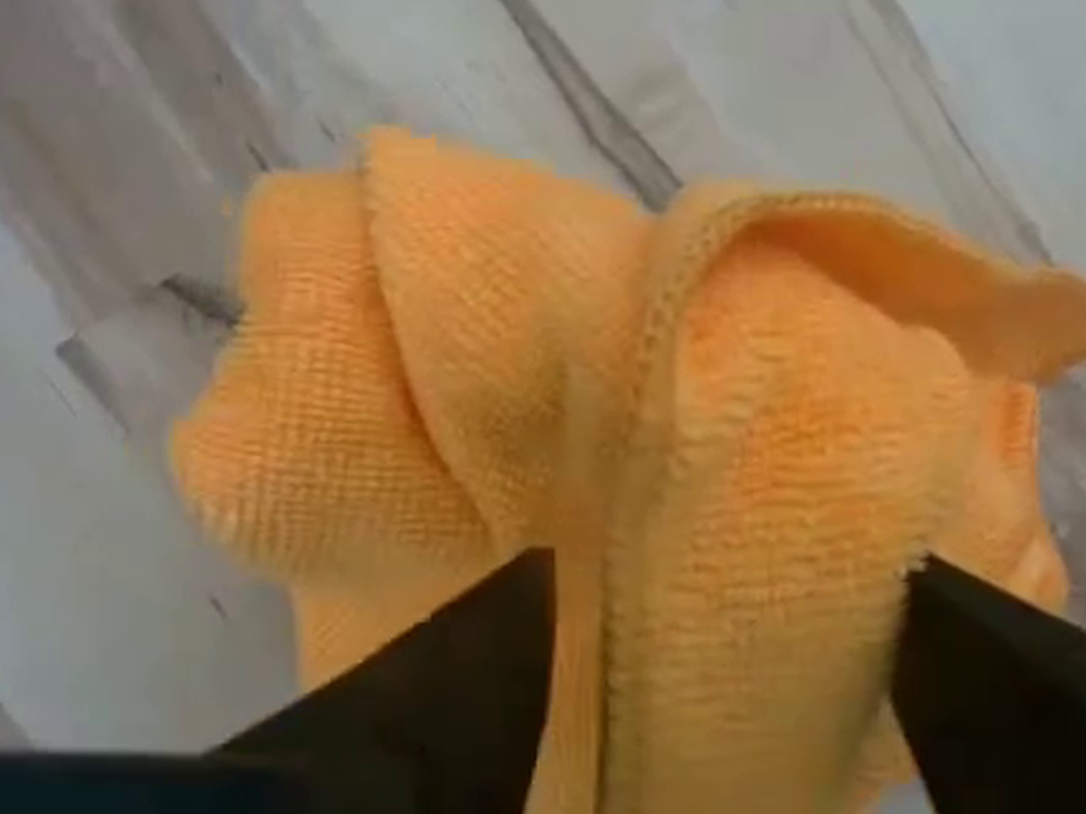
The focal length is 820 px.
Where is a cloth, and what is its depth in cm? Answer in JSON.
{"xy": [696, 394], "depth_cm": 9.4}
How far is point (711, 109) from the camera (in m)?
0.17
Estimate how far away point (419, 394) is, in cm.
10.6
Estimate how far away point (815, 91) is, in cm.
17.1
